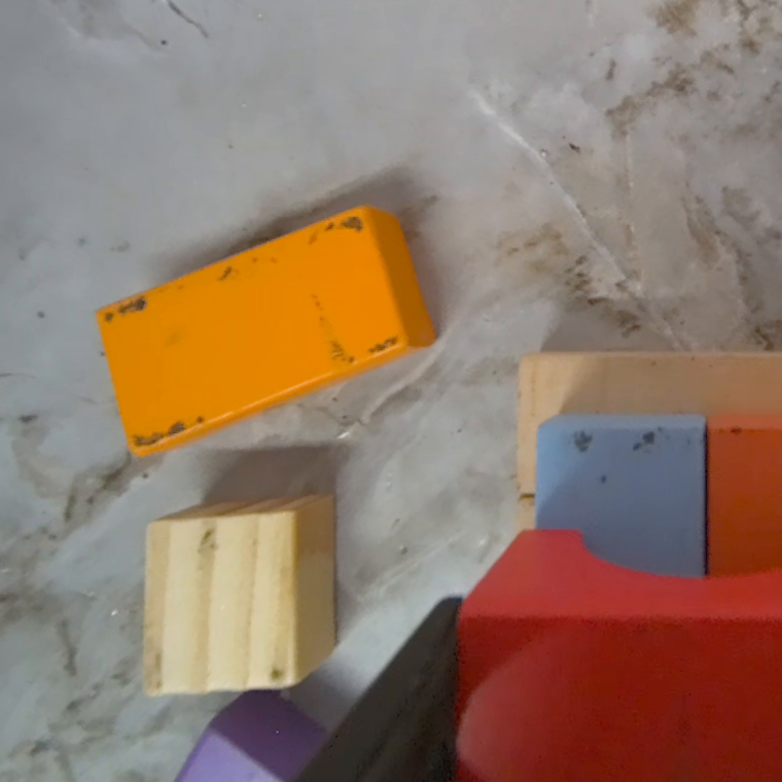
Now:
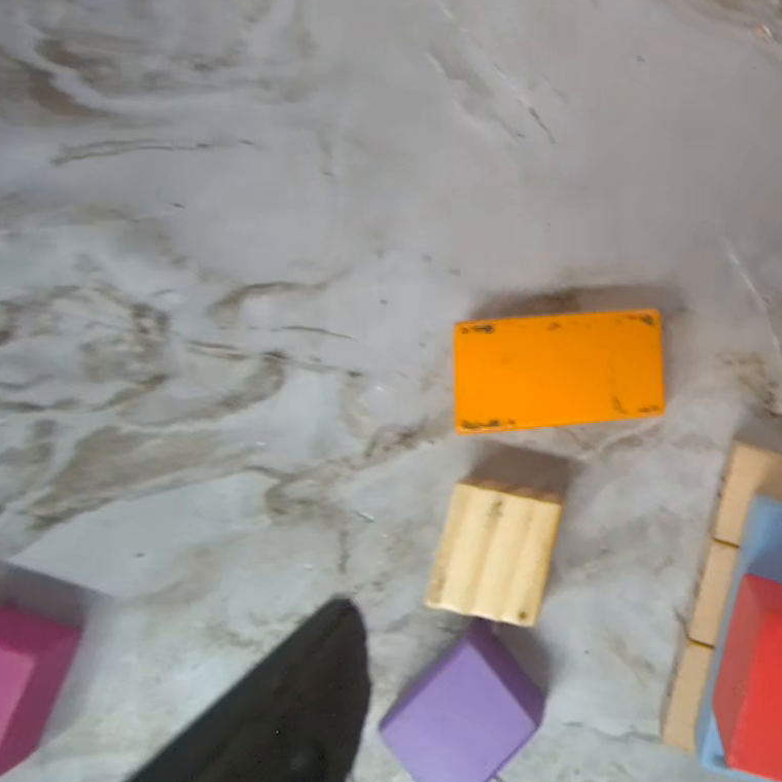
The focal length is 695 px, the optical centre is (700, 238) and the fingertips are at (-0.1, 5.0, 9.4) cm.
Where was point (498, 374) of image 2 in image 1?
[168, 360]
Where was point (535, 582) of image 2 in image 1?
[283, 624]
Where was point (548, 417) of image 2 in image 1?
[252, 397]
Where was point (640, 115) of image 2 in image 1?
out of view
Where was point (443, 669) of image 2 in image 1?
[188, 773]
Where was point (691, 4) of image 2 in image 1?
out of view
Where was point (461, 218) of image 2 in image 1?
[113, 175]
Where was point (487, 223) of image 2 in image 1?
[148, 170]
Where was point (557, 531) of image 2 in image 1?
[304, 545]
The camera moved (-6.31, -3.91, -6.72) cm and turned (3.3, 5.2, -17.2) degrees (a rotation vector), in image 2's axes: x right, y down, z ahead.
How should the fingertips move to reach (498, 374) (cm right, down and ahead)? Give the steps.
Same point in image 1: (168, 360)
Lens distortion: small
Without the rotation = (168, 360) rotated by (-3.3, -5.2, 17.2) degrees = (37, 225)
Shift in x = 37 − 498 = -461 px
Pixels from centre = 37 − 700 = -663 px
Depth = (focal length × move right − pixels from centre × move ahead) / shift = (695 × (-6.31) − (-663) × (-6.72)) / (-461) = (-4385.45 − 4455.36) / (-461) = -8840.81 / (-461) = 19.2 cm
Right of the camera ≈ -5.6 cm
Down from the camera ≈ 3.5 cm
From the fingertips = (right, down, depth) − fingertips = (-5.6, 3.5, 19.2) − (-0.1, 5.0, 9.4) = (-5.5, -1.5, 9.8) cm
Would closing now pinch that exact spot? no
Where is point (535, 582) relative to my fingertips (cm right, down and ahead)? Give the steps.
Same point in image 1: (283, 624)
Lens distortion: small
Without the rotation = (283, 624) rotated by (-3.3, -5.2, 17.2) degrees = (63, 540)
Shift in x = 63 − 535 = -472 px
Pixels from centre = 63 − 700 = -637 px
Depth = (focal length × move right − pixels from centre × move ahead) / shift = (695 × (-6.31) − (-637) × (-6.72)) / (-472) = (-4385.45 − 4280.64) / (-472) = -8666.09 / (-472) = 18.4 cm
Right of the camera ≈ -4.4 cm
Down from the camera ≈ 8.5 cm
From the fingertips = (right, down, depth) − fingertips = (-4.4, 8.5, 18.4) − (-0.1, 5.0, 9.4) = (-4.3, 3.5, 9.0) cm
Would closing now pinch that exact spot? no
